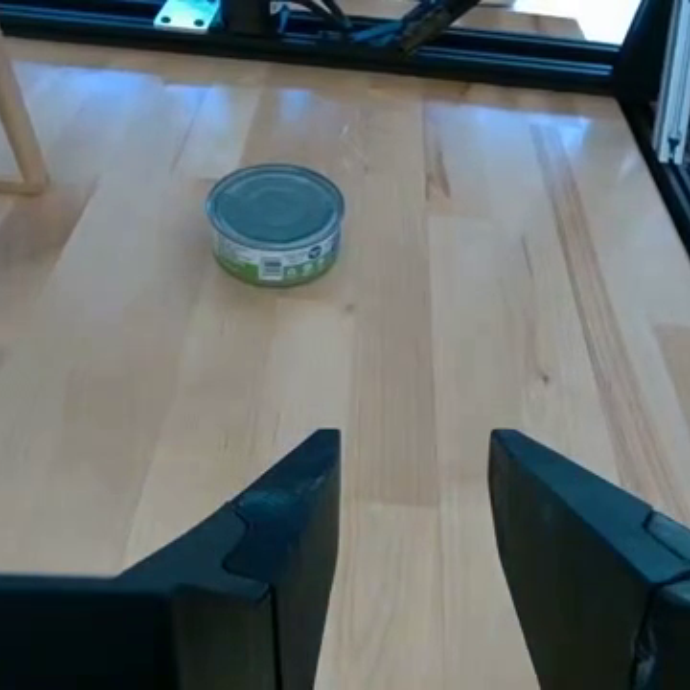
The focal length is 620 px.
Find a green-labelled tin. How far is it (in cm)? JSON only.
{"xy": [275, 207], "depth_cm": 38.0}
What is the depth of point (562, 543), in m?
0.07
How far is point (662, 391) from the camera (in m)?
0.35
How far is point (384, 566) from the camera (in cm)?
27.5
